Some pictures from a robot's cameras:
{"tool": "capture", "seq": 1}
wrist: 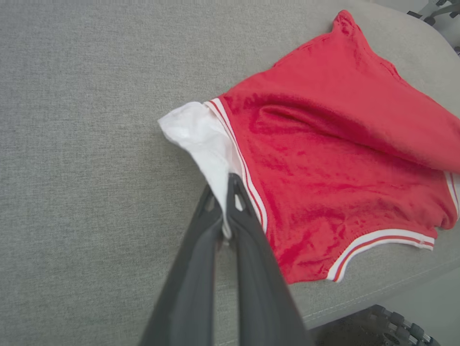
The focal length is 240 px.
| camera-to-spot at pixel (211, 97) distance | 21.7 cm |
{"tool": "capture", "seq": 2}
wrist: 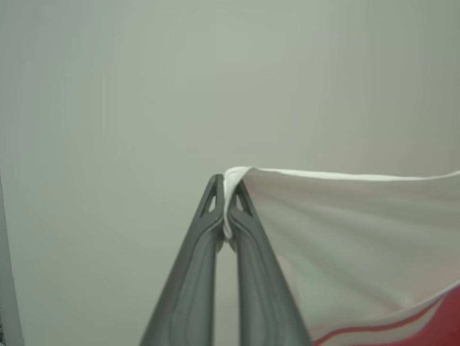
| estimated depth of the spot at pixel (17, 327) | 24.2 cm |
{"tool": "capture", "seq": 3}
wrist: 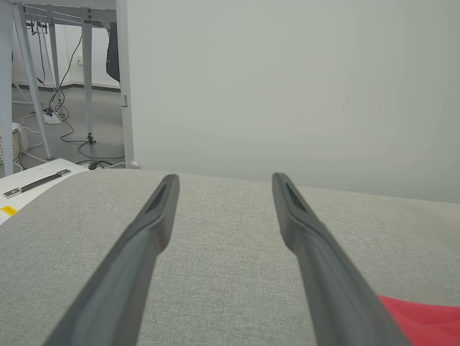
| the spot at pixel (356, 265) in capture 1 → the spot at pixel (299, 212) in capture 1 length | 8.6 cm |
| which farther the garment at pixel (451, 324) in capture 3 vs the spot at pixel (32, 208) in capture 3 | the spot at pixel (32, 208) in capture 3 |
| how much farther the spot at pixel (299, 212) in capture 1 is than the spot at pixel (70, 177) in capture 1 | 4.8 cm |
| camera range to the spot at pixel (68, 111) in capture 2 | 24.6 cm |
